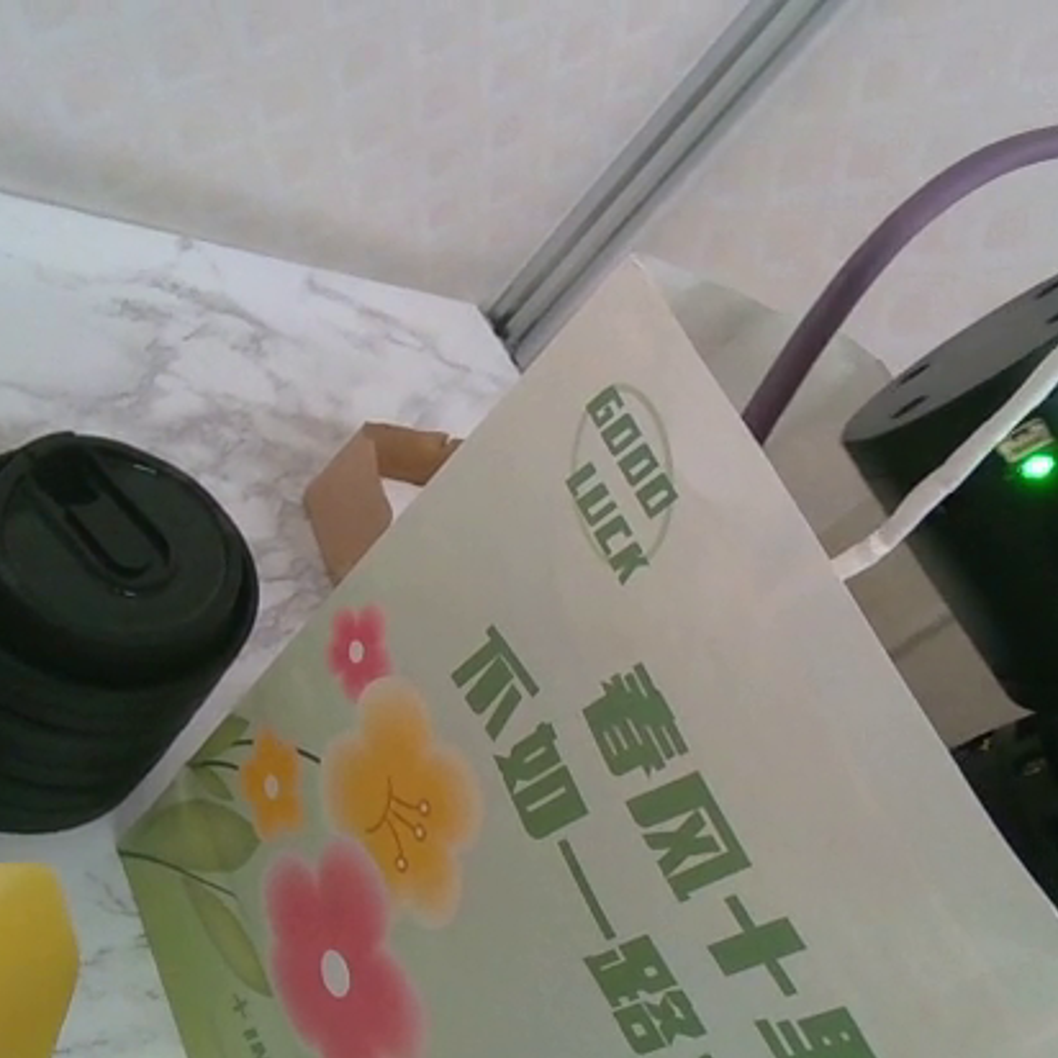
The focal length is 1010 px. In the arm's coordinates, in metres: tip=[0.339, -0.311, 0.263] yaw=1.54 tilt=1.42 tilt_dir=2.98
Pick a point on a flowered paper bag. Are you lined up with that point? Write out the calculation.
Flowered paper bag: at (597, 874)
Going straight down, the gripper lands: below the picture
Error right in the picture ≈ 0.057 m
Error up in the picture ≈ 0.064 m
Picture right, in the arm's axes = (cos(yaw), sin(yaw)) = (cos(1.54), sin(1.54)) = (0.031, 1.000)
Picture up, in the arm's axes = (-sin(yaw), cos(yaw)) = (-1.000, 0.031)
Move = error right * picture right + error up * picture up = 0.057 * (0.031, 1.000) + 0.064 * (-1.000, 0.031) = (-0.062, 0.059) m
New position = tip + move = (0.339, -0.311) + (-0.062, 0.059) = (0.277, -0.252) m
Distance to move = sqrt((-0.062)^2 + 0.059^2) = 0.086 m
Lined up (within 0.02 m)? 0.086 >= 0.02, so no
